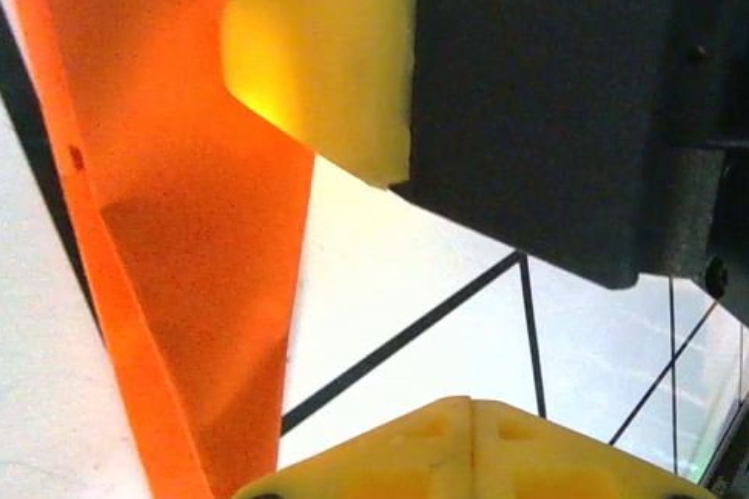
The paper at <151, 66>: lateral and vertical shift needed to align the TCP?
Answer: left by 4.6 cm, then up by 5.2 cm
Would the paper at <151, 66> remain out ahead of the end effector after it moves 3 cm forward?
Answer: no
